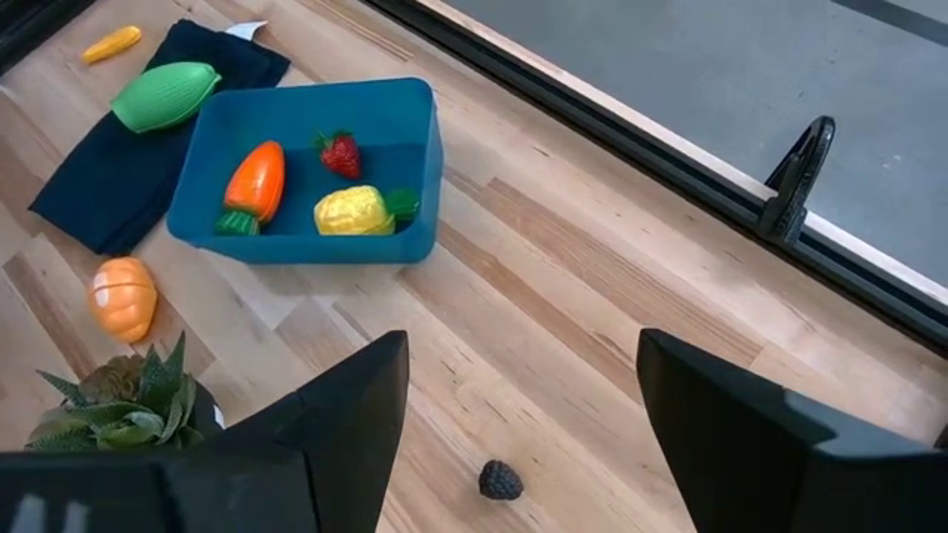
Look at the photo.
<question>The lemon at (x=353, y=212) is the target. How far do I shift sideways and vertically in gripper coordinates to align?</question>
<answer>4.0 in left, 1.0 in down</answer>
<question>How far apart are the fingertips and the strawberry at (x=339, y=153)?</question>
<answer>12.5 in</answer>
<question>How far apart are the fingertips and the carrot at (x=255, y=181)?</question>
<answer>13.3 in</answer>
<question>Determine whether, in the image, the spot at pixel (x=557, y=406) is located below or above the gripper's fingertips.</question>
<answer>below</answer>
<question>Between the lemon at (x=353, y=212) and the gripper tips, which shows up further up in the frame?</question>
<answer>the lemon at (x=353, y=212)</answer>
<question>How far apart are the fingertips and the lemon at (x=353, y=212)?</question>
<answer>10.0 in</answer>
